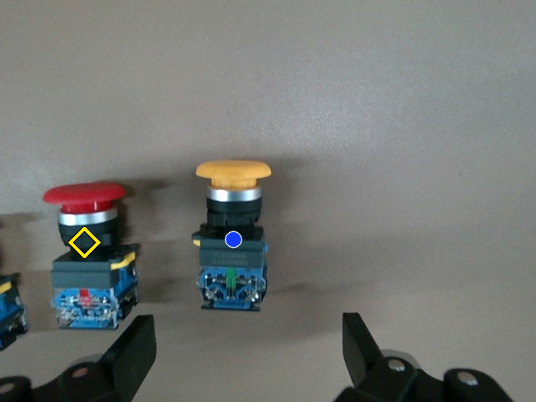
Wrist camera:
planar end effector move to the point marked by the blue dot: Left: 0.8 centimetres; up: 4.0 centimetres.
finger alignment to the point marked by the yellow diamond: Left: 8.9 centimetres; up: 3.7 centimetres.
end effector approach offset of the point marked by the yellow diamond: 1.4 centimetres.
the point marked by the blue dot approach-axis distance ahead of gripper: 1.0 centimetres.
